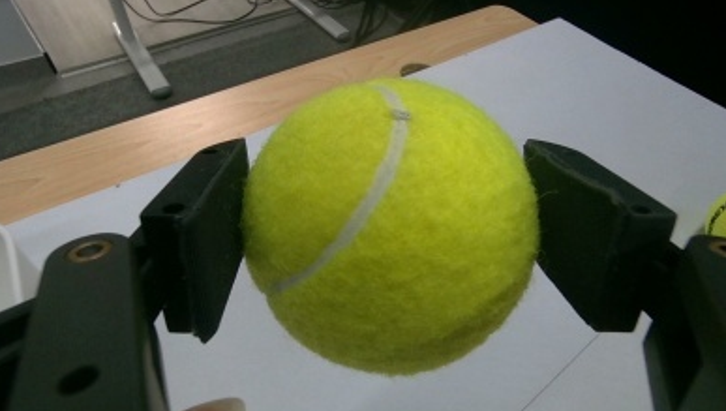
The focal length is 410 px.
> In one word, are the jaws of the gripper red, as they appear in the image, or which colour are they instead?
Black
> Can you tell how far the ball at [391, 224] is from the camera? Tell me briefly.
I'd estimate 6.2 centimeters.
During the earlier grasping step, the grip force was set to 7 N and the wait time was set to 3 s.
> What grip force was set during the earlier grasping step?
The grip force was set to 7 N.
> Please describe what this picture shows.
A robotic gripper is holding a yellow tennis ball between its two black jaws above a white surface on a wooden table.
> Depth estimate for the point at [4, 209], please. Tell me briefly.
Roughly 32.5 centimeters from the viewpoint.
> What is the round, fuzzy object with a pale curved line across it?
A tennis ball
